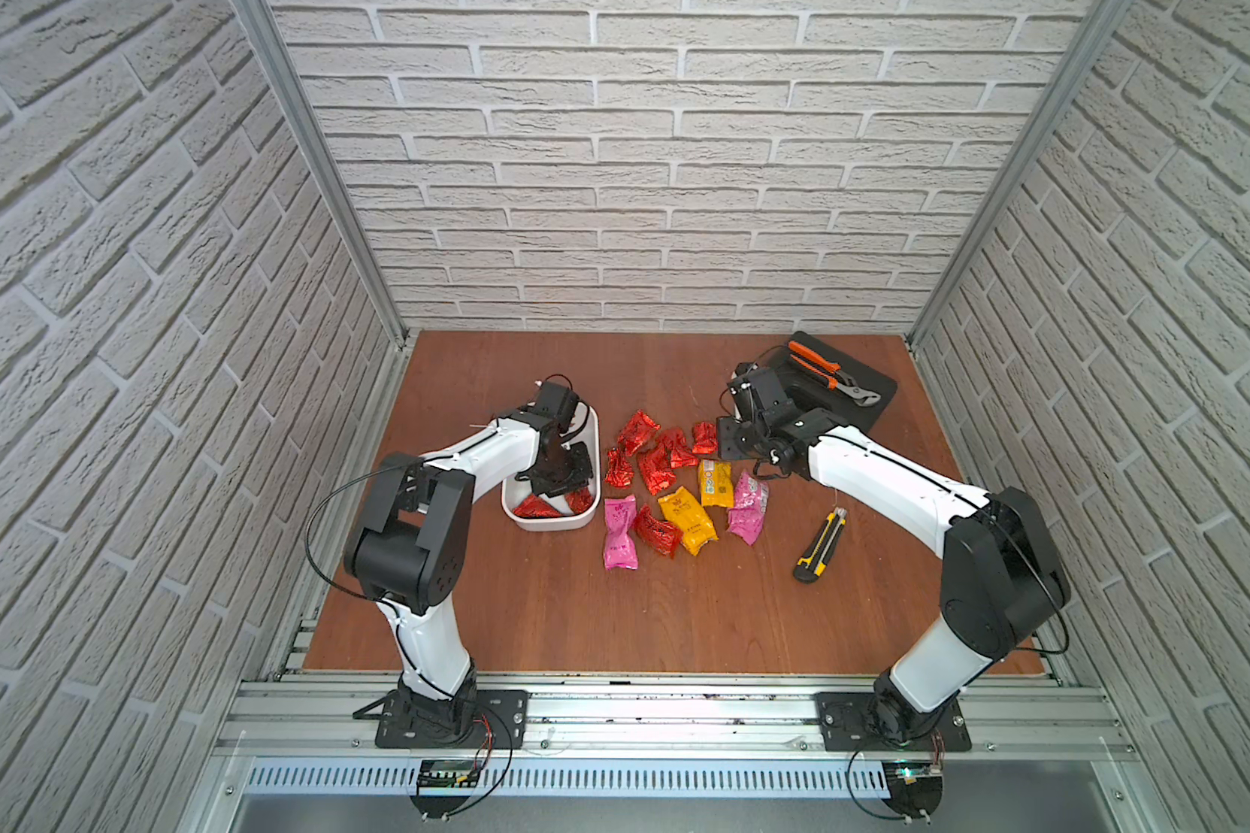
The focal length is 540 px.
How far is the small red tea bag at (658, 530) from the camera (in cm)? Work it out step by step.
Real size ≈ 9.2 cm
Opposite edges: (638, 510), (678, 550)
Size in pixels = √((678 - 638)² + (550 - 510)²) = 57 px
Distance = focal length × real size / size in pixels = 540 × 9.2 / 57 = 87.2 cm
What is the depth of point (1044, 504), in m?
0.888
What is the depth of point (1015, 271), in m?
0.961
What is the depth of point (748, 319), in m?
1.246
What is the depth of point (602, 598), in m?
0.864
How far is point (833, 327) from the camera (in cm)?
126.2
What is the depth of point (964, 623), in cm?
48.8
